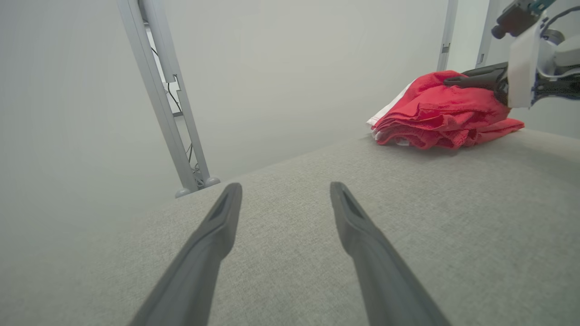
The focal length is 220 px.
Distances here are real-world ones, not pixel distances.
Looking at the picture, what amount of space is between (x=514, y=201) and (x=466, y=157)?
10.0 centimetres

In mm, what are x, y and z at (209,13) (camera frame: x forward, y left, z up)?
(455, 168, 333)

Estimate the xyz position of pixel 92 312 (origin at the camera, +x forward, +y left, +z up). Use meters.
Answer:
(0.149, 0.140, -0.100)

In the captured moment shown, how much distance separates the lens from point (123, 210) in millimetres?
498

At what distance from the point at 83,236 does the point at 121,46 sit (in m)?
0.353

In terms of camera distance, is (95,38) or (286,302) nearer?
(286,302)

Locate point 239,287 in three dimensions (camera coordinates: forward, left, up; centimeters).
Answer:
(15.5, 3.5, -8.2)

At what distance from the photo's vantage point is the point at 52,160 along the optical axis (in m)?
0.399

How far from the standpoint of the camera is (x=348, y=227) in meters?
0.082

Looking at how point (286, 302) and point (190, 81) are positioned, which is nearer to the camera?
point (286, 302)

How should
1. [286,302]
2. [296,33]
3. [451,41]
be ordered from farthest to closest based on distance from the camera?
[451,41] > [296,33] > [286,302]

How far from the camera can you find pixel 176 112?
1.631ft

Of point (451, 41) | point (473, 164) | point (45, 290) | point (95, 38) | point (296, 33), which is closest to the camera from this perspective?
point (45, 290)

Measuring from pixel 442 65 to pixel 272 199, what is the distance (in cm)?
101.8

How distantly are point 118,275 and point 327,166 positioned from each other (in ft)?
0.839

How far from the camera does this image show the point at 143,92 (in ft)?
1.451

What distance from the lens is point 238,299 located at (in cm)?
14.8

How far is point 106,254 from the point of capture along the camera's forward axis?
204 millimetres

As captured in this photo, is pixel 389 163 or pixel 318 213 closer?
pixel 318 213

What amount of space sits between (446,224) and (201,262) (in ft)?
0.669

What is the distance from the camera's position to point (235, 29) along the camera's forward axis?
0.490 meters

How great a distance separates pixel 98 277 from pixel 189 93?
41.9cm

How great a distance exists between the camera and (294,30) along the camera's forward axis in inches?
21.77
